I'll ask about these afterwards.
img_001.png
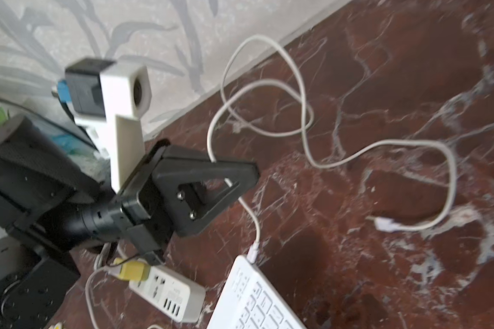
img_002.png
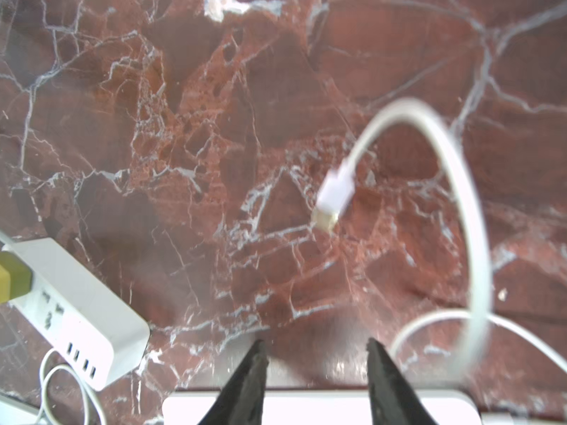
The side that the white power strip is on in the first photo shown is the left.
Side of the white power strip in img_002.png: left.
